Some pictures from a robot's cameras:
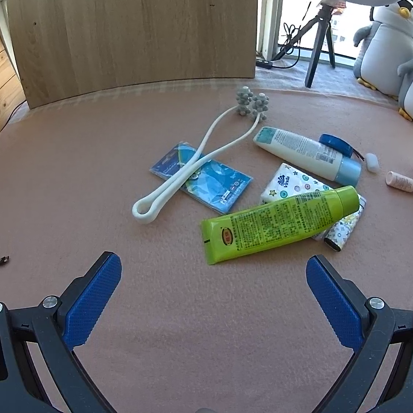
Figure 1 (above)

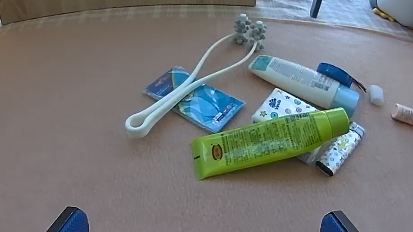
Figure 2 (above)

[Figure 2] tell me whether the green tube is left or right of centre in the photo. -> Right
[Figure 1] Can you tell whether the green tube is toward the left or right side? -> Right
